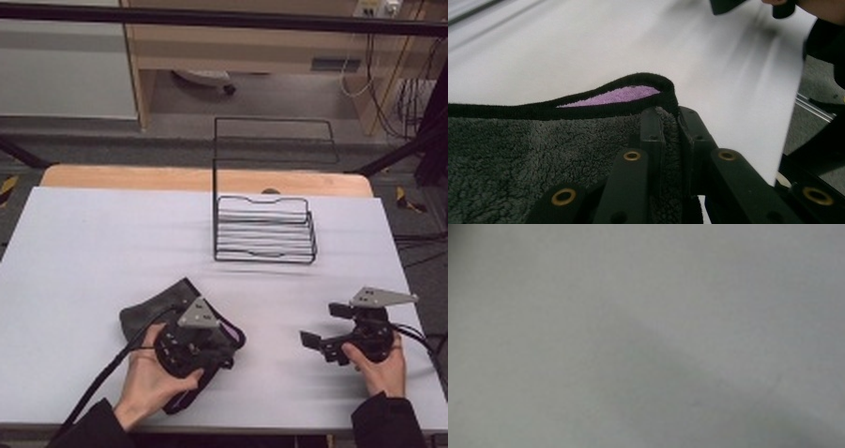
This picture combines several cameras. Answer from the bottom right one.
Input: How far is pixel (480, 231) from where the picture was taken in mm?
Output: about 209 millimeters
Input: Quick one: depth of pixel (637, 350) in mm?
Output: about 159 millimeters
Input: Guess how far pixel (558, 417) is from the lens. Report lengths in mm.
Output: about 152 millimeters
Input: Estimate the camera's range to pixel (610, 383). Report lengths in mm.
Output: about 154 millimeters
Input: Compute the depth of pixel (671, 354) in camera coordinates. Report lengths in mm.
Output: about 156 millimeters
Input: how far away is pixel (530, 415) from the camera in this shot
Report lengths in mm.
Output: about 154 millimeters
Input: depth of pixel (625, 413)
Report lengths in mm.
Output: about 148 millimeters
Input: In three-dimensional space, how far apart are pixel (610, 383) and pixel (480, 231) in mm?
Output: about 109 millimeters
